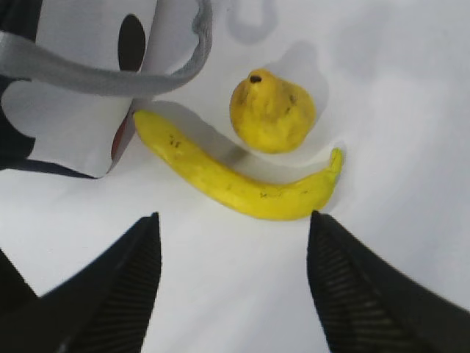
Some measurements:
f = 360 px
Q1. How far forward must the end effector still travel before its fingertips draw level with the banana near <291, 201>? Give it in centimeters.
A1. Approx. 17.5 cm.

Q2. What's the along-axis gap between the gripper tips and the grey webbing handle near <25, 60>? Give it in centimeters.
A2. Approx. 7.3 cm.

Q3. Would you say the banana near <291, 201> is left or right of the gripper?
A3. Right.

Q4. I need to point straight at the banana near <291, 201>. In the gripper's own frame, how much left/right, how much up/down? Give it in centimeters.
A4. 5.4 cm to the right and 9.0 cm down.

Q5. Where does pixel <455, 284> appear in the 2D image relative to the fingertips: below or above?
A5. Below.

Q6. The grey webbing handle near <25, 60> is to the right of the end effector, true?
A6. No.

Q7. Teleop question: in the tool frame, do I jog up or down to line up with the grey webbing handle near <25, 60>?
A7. Up.

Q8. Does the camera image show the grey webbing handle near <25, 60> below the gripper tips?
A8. No.

